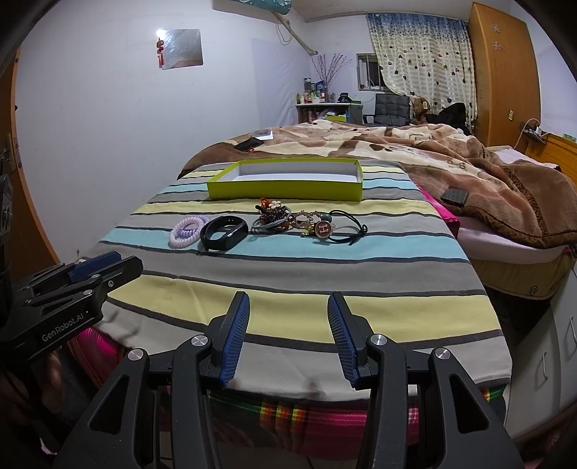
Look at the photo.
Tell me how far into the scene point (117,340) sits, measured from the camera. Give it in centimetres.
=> 14.4cm.
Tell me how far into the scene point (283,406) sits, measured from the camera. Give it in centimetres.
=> 11.3cm.
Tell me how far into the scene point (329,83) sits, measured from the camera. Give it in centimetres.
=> 237.2cm.
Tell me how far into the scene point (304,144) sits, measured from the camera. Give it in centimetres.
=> 99.3cm.
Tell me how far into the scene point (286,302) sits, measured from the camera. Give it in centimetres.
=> 18.4cm.
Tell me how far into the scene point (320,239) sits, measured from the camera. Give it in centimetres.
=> 26.3cm.
